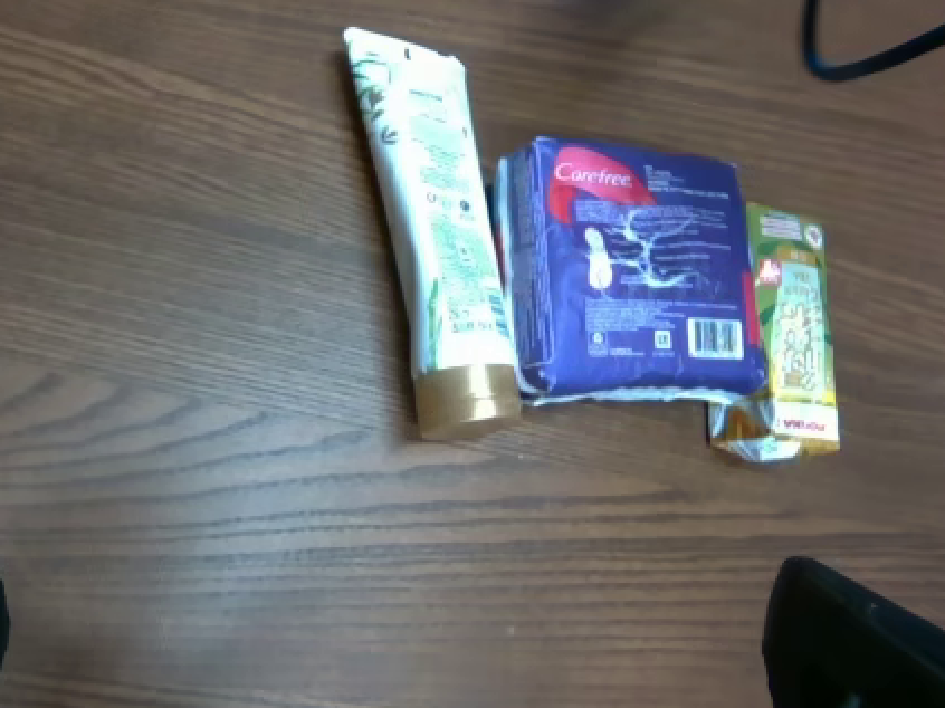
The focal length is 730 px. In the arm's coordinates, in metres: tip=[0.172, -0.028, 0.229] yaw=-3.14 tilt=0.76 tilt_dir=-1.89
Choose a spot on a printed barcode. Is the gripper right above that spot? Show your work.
Printed barcode: at (716, 336)
Spot straight below the gripper: (214, 547)
Offset right in the picture ~ 0.226 m
Offset up in the picture ~ 0.102 m
Picture right, in the arm's axes = (cos(yaw), sin(yaw)) = (cos(-3.14), sin(-3.14)) = (-1.000, -0.002)
Picture up, in the arm's axes = (-sin(yaw), cos(yaw)) = (0.002, -1.000)
Move = offset right * picture right + offset up * picture up = 0.226 * (-1.000, -0.002) + 0.102 * (0.002, -1.000) = (-0.226, -0.102) m
Target = tip + move = (0.172, -0.028) + (-0.226, -0.102) = (-0.054, -0.130) m
Distance to move = sqrt((-0.226)**2 + (-0.102)**2) = 0.248 m
Lined up (within 0.02 m)? 0.248 >= 0.02, so no
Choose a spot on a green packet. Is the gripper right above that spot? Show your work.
Green packet: at (776, 427)
Spot straight below the gripper: (214, 547)
Offset right in the picture ~ 0.274 m
Offset up in the picture ~ 0.062 m
Picture right, in the arm's axes = (cos(yaw), sin(yaw)) = (cos(-3.14), sin(-3.14)) = (-1.000, -0.002)
Picture up, in the arm's axes = (-sin(yaw), cos(yaw)) = (0.002, -1.000)
Move = offset right * picture right + offset up * picture up = 0.274 * (-1.000, -0.002) + 0.062 * (0.002, -1.000) = (-0.274, -0.063) m
Target = tip + move = (0.172, -0.028) + (-0.274, -0.063) = (-0.102, -0.091) m
Distance to move = sqrt((-0.274)**2 + (-0.063)**2) = 0.281 m
Lined up (within 0.02 m)? 0.281 >= 0.02, so no
